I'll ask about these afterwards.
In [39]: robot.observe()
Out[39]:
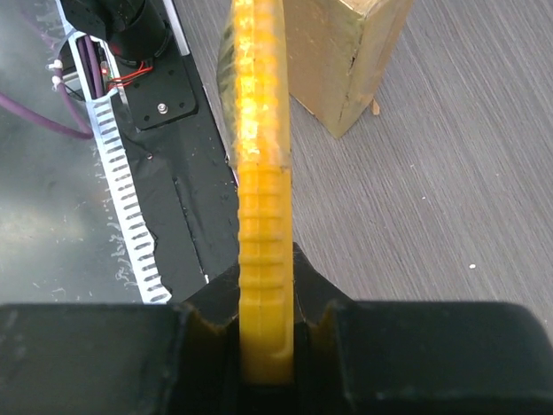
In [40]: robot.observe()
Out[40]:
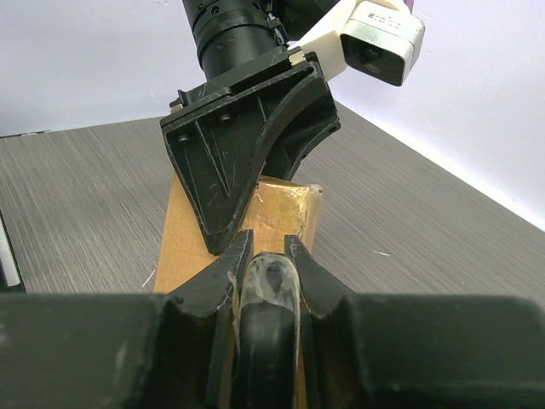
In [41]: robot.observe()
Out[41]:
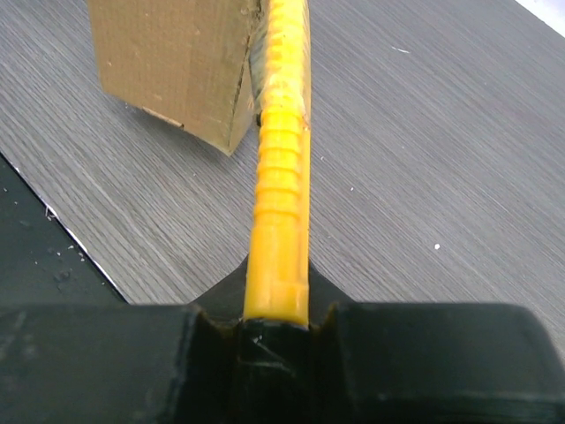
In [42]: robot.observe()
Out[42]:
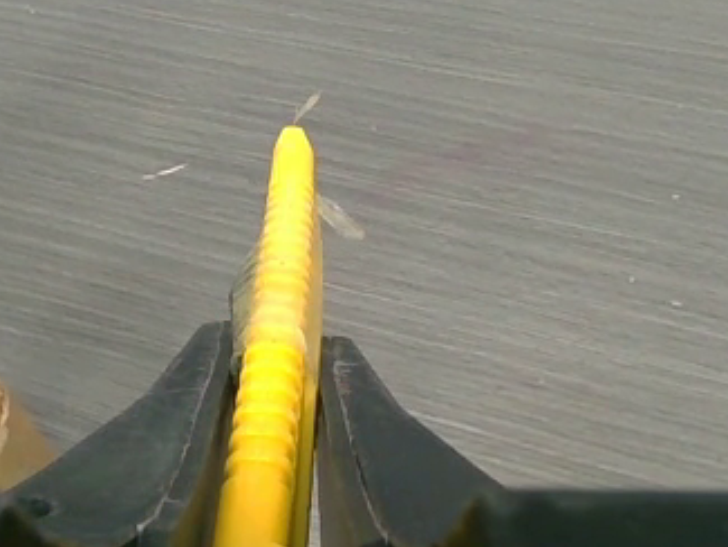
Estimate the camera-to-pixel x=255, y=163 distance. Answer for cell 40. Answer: 0.183 m
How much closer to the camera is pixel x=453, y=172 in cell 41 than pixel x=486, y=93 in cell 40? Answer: 0.297 m
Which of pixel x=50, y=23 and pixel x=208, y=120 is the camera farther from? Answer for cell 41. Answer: pixel x=50, y=23
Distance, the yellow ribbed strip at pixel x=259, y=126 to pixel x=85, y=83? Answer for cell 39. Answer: 0.404 m
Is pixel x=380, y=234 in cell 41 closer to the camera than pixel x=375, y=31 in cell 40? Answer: no
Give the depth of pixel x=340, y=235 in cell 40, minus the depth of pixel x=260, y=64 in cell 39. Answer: 0.394 m
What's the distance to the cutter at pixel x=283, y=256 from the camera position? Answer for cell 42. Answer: 0.140 m
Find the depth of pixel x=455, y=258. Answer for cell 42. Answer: 0.417 m
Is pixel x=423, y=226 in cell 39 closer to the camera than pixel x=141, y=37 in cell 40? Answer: yes
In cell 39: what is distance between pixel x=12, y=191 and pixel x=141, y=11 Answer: 0.239 m
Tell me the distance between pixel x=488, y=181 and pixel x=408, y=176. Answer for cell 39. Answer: 0.080 m
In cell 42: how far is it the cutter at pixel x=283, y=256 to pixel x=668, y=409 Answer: 0.274 m
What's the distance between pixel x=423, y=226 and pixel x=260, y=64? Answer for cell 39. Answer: 0.317 m
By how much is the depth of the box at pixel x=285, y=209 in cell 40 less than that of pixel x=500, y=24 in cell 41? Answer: 0.299 m
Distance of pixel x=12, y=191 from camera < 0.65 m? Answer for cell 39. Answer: yes
